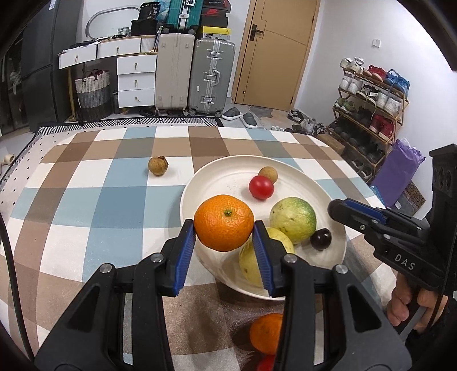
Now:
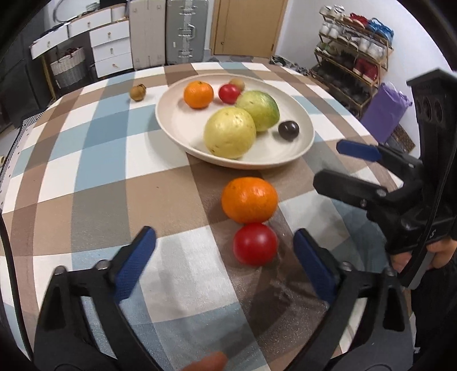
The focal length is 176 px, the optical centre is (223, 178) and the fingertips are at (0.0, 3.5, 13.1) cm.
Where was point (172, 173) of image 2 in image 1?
[195, 289]
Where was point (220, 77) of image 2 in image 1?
[251, 160]
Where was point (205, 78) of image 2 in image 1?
[238, 163]
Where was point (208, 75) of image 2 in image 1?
[239, 156]
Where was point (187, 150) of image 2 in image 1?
[215, 275]
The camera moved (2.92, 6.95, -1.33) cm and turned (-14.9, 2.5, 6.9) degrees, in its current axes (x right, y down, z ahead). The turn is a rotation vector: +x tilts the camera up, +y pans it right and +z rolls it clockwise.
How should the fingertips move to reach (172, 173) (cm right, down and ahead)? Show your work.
Match in image 1: (195, 289)
Lens distortion: too large to triangulate
Estimated depth ≈ 16.4 cm
Right of the camera ≈ -4.9 cm
Down from the camera ≈ -0.6 cm
Offset = (right, down, depth) - fingertips = (-4.9, -0.6, 16.4) - (0.0, 3.5, 13.1) = (-4.9, -4.1, 3.3) cm
Is that point where the fingertips would close? no
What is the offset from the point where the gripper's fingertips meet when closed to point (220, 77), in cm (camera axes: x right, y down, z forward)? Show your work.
Match in image 1: (251, 160)
Lens distortion: too large to triangulate
Estimated depth ≈ 25.2 cm
Right of the camera ≈ -0.4 cm
Down from the camera ≈ -16.4 cm
Offset = (right, down, depth) - fingertips = (-0.4, -16.4, 25.2) - (0.0, 3.5, 13.1) = (-0.4, -19.9, 12.1) cm
Is that point where the fingertips would close? no
